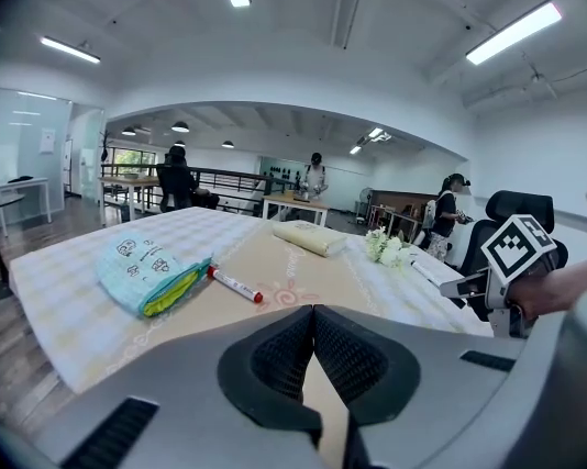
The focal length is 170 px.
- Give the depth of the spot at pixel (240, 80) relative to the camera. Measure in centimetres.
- about 218 centimetres
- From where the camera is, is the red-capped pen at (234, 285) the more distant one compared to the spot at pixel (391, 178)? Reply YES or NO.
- NO
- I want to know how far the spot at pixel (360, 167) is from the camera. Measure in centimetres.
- about 483 centimetres
